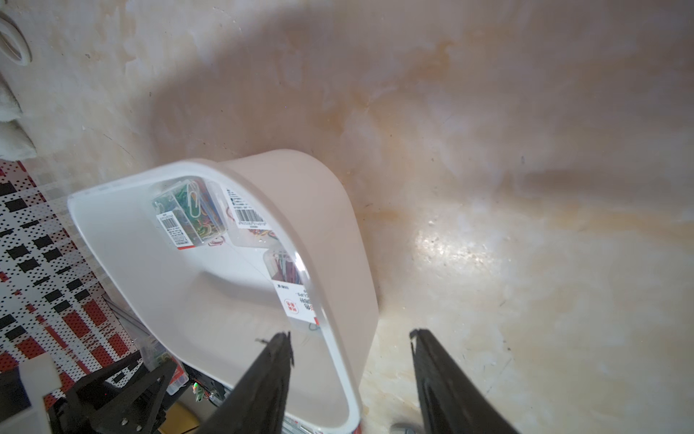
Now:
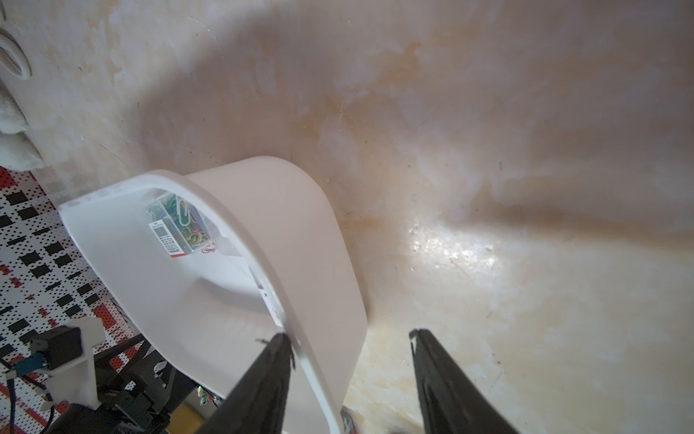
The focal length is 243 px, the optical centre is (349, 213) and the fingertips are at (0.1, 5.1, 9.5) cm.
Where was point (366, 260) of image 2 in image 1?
[382, 251]
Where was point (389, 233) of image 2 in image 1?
[408, 225]
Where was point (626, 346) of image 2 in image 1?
[631, 330]
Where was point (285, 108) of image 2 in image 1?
[310, 101]
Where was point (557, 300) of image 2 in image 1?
[569, 288]
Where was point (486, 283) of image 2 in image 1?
[501, 272]
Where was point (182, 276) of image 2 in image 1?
[186, 269]
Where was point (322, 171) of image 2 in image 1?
[343, 164]
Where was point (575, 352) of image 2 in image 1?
[583, 337]
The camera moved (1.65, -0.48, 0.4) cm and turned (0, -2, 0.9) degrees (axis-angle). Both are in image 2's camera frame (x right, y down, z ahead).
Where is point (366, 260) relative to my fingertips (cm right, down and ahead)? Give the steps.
In image 1: (382, 251)
Lens distortion: small
Without the rotation = (382, 251) rotated by (0, 2, -0.9) degrees = (391, 251)
Parallax in x = 391 - 366 = 25 px
Pixels from centre = 391 - 349 = 42 px
Depth = (focal length * move right - pixels from centre * move ahead) / parallax = (243 * 1.65 - 42 * 0.4) / 25 = (400.95 - 16.8) / 25 = 384.15 / 25 = 15.4 cm
Right of the camera ≈ 1.1 cm
Down from the camera ≈ 2.7 cm
From the fingertips = (right, down, depth) - fingertips = (1.1, 2.7, 15.4) - (0.1, 5.1, 9.5) = (1.0, -2.4, 5.9) cm
Between the fingers? no
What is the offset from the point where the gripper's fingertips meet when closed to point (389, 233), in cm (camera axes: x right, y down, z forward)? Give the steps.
In image 1: (408, 225)
Lens distortion: small
Without the rotation = (408, 225) rotated by (0, 2, -0.9) degrees = (417, 224)
Parallax in x = 417 - 389 = 28 px
Pixels from centre = 417 - 349 = 68 px
Depth = (focal length * move right - pixels from centre * move ahead) / parallax = (243 * 1.65 - 68 * 0.4) / 28 = (400.95 - 27.2) / 28 = 373.75 / 28 = 13.3 cm
Right of the camera = (x - centre x) * depth / focal length = (389 - 349) * 13.3 / 243 = 2.2 cm
Down from the camera = (y - centre y) * depth / focal length = (233 - 213) * 13.3 / 243 = 1.1 cm
From the fingertips = (right, down, depth) - fingertips = (2.2, 1.1, 13.3) - (0.1, 5.1, 9.5) = (2.1, -4.0, 3.8) cm
Between the fingers? no
